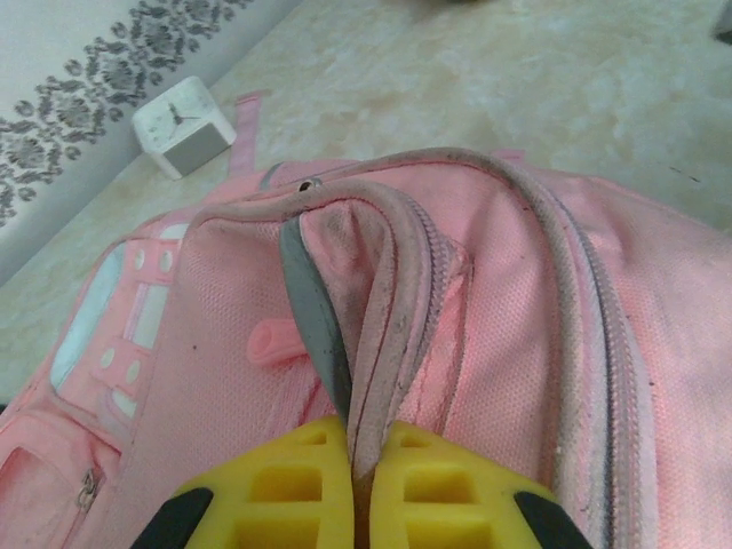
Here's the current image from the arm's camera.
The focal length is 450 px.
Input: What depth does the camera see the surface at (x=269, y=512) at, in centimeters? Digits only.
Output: 5.9
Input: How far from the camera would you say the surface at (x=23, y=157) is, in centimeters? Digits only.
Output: 42.6
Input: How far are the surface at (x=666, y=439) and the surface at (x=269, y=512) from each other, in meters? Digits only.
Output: 0.069
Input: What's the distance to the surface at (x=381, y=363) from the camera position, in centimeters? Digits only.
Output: 7.6
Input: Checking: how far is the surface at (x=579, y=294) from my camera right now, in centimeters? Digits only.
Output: 8.2
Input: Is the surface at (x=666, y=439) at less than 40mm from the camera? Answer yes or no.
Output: no
